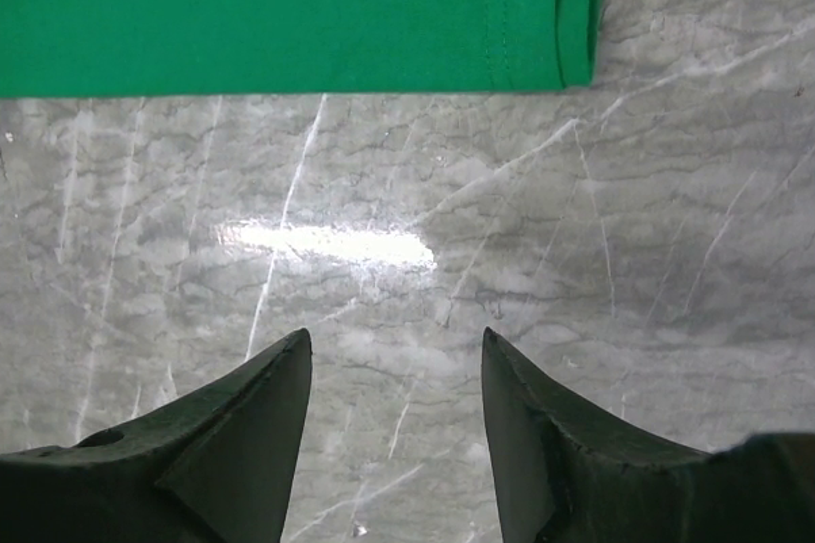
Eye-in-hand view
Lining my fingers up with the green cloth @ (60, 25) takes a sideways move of 136 millimeters left.
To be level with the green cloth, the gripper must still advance 129 millimeters.
